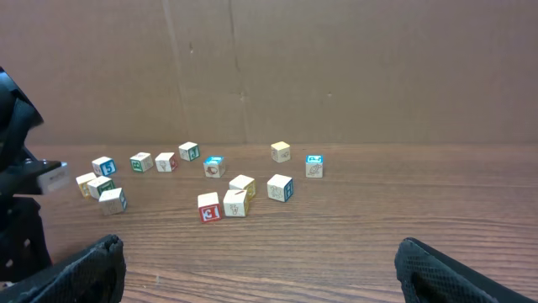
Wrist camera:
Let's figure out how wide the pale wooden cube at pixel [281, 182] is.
My estimate is 4.1 cm.
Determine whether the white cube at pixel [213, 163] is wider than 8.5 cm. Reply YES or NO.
NO
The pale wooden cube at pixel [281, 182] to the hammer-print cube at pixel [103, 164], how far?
Just about 36.4 cm.
